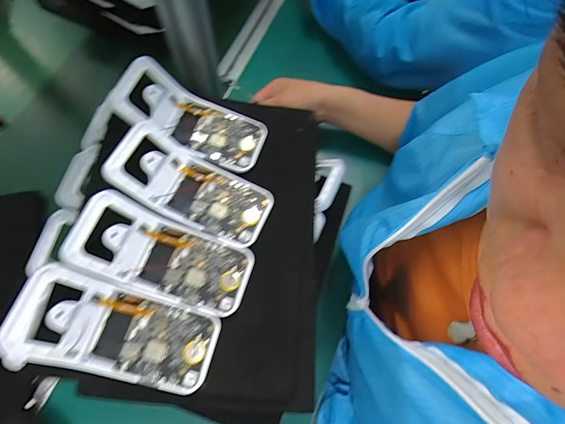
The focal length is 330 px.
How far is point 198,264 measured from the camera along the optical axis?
0.351 meters

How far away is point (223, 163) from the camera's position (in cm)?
40.0

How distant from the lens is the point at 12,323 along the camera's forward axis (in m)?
0.273

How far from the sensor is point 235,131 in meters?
0.417

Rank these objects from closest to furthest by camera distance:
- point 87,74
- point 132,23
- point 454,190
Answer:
point 454,190 < point 132,23 < point 87,74

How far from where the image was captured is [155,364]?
0.311m

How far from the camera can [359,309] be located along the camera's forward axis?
32.3 cm

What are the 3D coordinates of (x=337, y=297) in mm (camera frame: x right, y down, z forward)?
(74, 115, 445)

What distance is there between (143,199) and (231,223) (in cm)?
9.8

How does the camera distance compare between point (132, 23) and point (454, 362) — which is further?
point (132, 23)

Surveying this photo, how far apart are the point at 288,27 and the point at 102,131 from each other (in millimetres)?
377

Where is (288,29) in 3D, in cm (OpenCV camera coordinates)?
(1.0, -32.8, 59.4)

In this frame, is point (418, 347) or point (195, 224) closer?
point (418, 347)

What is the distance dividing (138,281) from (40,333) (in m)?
0.088

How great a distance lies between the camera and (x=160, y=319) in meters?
0.326

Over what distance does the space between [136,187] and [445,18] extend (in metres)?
0.462

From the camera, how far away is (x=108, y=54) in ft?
2.011

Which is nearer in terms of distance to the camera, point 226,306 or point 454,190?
point 454,190

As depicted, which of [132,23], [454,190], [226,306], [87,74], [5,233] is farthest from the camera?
[87,74]

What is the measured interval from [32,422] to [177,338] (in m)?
0.203

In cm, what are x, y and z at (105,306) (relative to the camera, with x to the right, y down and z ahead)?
(-17.4, 9.2, 32.3)

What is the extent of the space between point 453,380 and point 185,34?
41.5 centimetres

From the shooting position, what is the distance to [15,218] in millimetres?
459
